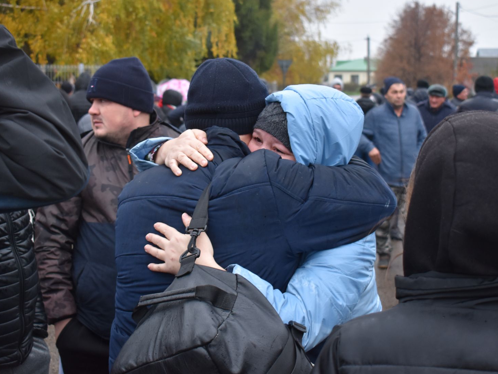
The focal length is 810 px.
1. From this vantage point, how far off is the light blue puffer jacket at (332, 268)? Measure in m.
2.435 meters
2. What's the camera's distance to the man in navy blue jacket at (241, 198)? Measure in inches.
93.5 inches
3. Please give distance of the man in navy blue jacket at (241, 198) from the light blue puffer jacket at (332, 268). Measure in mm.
350 millimeters
